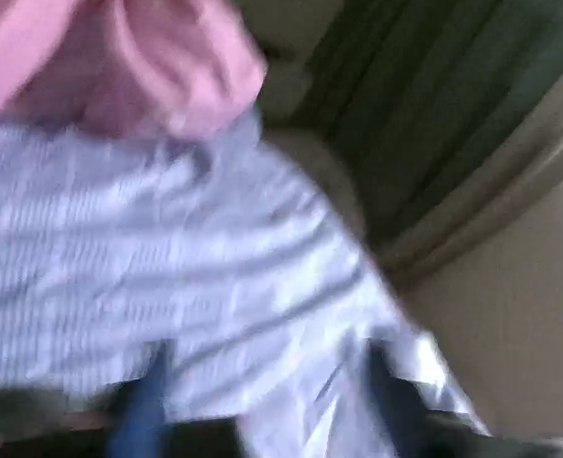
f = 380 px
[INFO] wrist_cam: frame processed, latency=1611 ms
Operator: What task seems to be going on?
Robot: It looks like a bed is being made or tidied.
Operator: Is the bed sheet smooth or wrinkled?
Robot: Wrinkled
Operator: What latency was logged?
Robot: 1611 ms
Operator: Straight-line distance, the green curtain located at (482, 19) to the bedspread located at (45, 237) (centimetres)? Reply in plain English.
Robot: Straight line: 141.9 cm.
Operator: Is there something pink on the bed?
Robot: Yes, there is.
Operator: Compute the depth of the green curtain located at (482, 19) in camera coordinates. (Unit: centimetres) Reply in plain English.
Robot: Maybe 107.8 cm.
